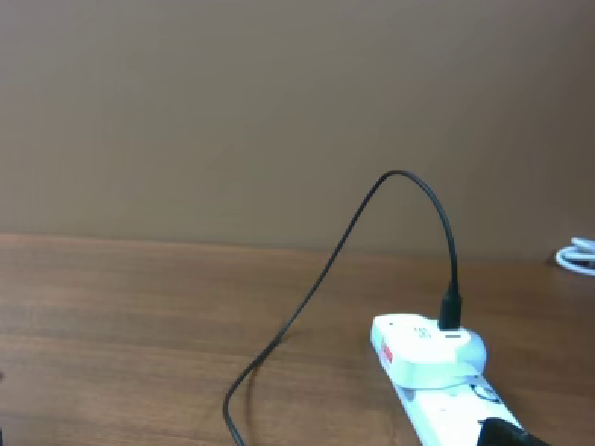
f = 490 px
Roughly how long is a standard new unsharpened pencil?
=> About 19 cm
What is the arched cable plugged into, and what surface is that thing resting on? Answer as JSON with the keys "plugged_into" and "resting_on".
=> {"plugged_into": "white adapter on a power strip", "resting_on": "brown wooden surface"}
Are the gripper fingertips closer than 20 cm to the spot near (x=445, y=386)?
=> No.
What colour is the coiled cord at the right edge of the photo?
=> White
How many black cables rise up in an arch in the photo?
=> One
